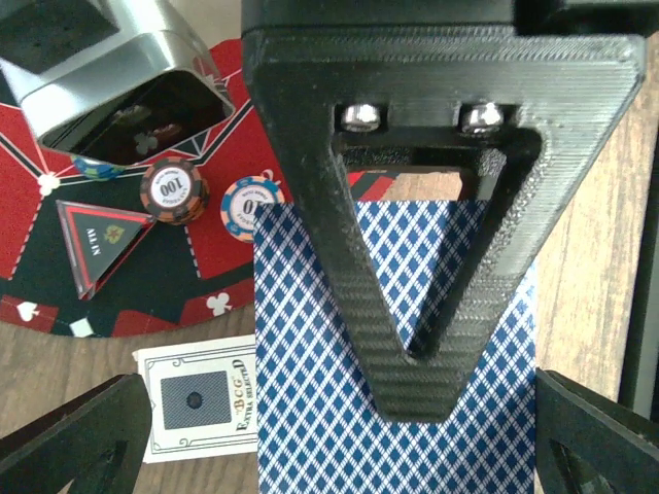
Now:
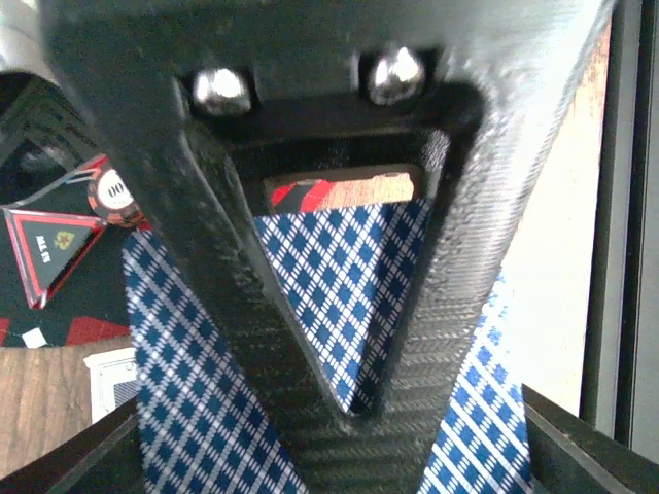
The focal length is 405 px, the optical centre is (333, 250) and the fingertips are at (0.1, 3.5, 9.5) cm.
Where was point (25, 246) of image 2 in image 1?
[76, 238]
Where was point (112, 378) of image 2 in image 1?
[159, 373]
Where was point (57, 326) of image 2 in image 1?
[104, 318]
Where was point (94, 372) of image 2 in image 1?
[142, 365]
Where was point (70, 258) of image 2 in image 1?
[120, 253]
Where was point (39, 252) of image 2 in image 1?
[89, 245]
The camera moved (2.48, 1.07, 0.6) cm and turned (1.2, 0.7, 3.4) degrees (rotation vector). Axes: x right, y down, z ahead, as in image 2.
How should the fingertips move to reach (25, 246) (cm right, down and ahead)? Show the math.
Match in image 1: (76, 238)
Lens distortion: small
Corrected for the turn = (76, 238) rotated by (-1.2, -0.7, -3.4) degrees = (69, 262)
Shift in x = 69 − 25 = 44 px
Pixels from centre = 69 − 333 = -264 px
Depth = (focal length × move right − pixels from centre × move ahead) ÷ shift = (405 × 2.48 − (-264) × 0.6) ÷ 44 = (1004.4 − (-158.4)) ÷ 44 = 1162.8 ÷ 44 = 26.4 cm
Right of the camera ≈ -20.4 cm
Down from the camera ≈ -0.3 cm
Offset = (right, down, depth) − fingertips = (-20.4, -0.3, 26.4) − (0.1, 3.5, 9.5) = (-20.5, -3.8, 16.9) cm
Between the fingers? no
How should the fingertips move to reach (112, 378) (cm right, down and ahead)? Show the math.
Match in image 1: (159, 373)
Lens distortion: small
Corrected for the turn = (159, 373) rotated by (-1.2, -0.7, -3.4) degrees = (160, 393)
Shift in x = 160 − 112 = 48 px
Pixels from centre = 160 − 333 = -173 px
Depth = (focal length × move right − pixels from centre × move ahead) ÷ shift = (405 × 2.48 − (-173) × 0.6) ÷ 48 = (1004.4 − (-103.8)) ÷ 48 = 1108.2 ÷ 48 = 23.1 cm
Right of the camera ≈ -12.8 cm
Down from the camera ≈ 7.4 cm
Offset = (right, down, depth) − fingertips = (-12.8, 7.4, 23.1) − (0.1, 3.5, 9.5) = (-12.9, 3.9, 13.6) cm
Between the fingers? no
